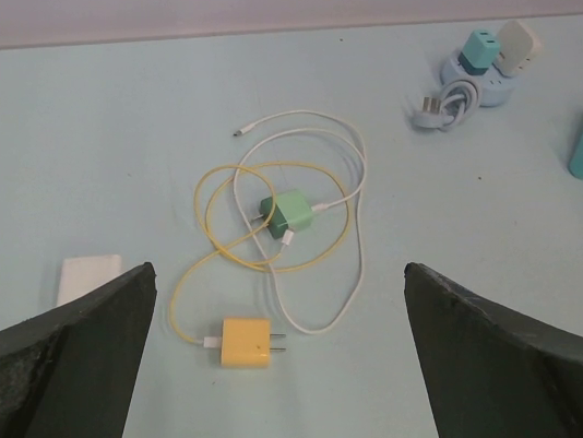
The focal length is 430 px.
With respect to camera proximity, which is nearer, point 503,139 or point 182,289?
point 182,289

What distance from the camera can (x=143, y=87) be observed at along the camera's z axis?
559mm

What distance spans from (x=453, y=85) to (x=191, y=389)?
1.568 feet

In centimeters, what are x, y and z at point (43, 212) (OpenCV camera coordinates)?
(-26.4, -0.7, 44.6)

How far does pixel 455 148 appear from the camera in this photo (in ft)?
1.821

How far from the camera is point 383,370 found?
0.394m

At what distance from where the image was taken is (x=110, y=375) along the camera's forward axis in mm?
110

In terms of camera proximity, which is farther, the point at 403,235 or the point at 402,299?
the point at 403,235

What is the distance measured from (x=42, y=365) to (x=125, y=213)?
15.70 inches

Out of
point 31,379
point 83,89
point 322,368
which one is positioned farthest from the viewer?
point 83,89

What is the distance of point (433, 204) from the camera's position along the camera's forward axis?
1.646ft

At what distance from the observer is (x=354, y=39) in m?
0.658

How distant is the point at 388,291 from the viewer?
1.434ft

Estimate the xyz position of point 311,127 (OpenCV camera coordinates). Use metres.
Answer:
(0.026, -0.118, 0.550)

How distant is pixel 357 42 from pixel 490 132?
0.241 m

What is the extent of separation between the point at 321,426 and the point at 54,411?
0.321m

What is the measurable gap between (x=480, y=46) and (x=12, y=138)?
59.6cm

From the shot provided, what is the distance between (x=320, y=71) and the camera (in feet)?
2.002

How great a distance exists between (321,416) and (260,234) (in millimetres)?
189

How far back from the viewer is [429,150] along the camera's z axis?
548 millimetres

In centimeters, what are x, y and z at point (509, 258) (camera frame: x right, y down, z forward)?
(24.1, 4.4, 47.3)

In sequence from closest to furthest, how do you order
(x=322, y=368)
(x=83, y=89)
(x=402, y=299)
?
(x=322, y=368) → (x=402, y=299) → (x=83, y=89)
